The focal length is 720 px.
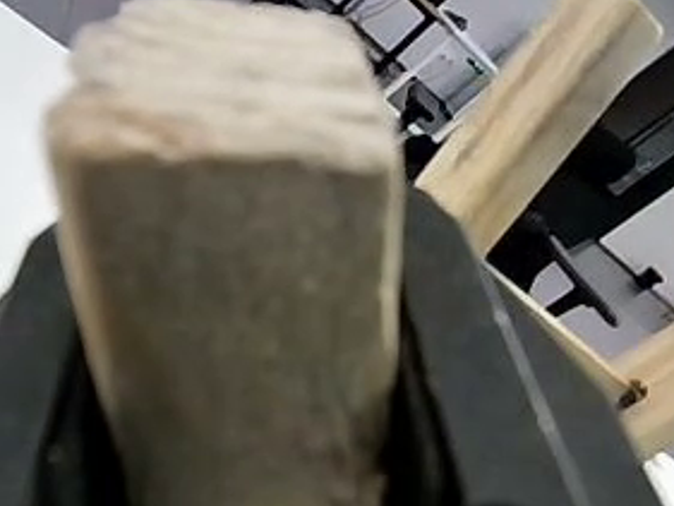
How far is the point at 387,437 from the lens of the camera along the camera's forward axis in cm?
6.4

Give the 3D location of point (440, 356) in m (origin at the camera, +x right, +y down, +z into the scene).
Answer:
(0.008, 0.008, 0.060)

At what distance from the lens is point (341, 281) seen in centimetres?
5.8

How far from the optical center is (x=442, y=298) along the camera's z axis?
0.064m

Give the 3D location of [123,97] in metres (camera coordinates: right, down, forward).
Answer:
(-0.016, -0.012, 0.053)

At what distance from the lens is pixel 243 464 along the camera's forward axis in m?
0.065

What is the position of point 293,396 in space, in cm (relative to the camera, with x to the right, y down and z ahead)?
(-0.4, 1.2, 6.2)

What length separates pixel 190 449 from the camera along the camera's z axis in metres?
0.063

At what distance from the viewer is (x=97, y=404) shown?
0.198 ft

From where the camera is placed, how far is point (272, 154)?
0.053 metres

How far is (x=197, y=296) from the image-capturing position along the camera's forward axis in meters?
0.056

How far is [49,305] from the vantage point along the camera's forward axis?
0.193ft
